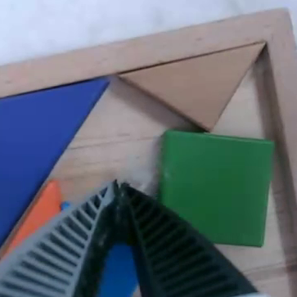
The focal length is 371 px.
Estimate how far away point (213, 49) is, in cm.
10.8
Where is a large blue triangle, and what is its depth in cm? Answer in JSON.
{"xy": [16, 144], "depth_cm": 10.5}
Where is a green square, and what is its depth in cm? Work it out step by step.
Location: (218, 185)
Endpoints: (159, 182), (268, 194)
Apparent size = sqrt((268 - 159)^2 + (194 - 182)^2) = 110 px
Real size: about 3.2 cm
Depth = focal length * real size / apparent size = 371 * 3.2 / 110 = 10.8 cm
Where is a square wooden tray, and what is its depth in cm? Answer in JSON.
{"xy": [291, 120], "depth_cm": 11.0}
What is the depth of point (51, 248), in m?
0.094
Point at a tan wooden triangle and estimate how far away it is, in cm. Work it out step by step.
Location: (192, 88)
Endpoints: (191, 57), (207, 129)
Apparent size = sqrt((207 - 191)^2 + (129 - 57)^2) = 74 px
Real size: about 2.1 cm
Depth = focal length * real size / apparent size = 371 * 2.1 / 74 = 10.5 cm
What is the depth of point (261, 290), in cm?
11.8
